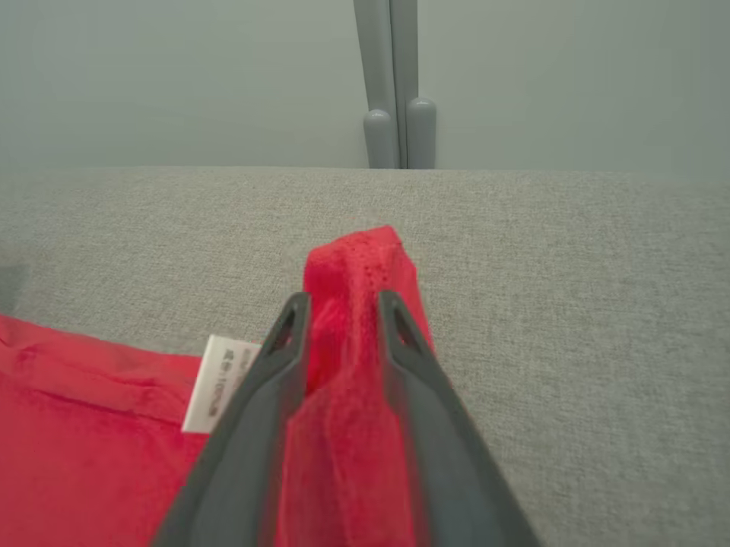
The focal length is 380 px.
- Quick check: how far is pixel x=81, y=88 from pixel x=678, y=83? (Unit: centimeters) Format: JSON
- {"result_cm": 80.4}
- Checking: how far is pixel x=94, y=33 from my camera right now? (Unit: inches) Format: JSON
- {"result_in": 18.2}
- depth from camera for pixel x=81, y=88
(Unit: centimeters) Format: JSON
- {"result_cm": 53.8}
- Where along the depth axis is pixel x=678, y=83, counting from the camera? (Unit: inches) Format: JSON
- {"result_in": 16.9}
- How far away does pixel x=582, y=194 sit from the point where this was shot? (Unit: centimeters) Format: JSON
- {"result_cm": 21.0}
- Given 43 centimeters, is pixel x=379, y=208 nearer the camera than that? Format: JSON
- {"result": true}
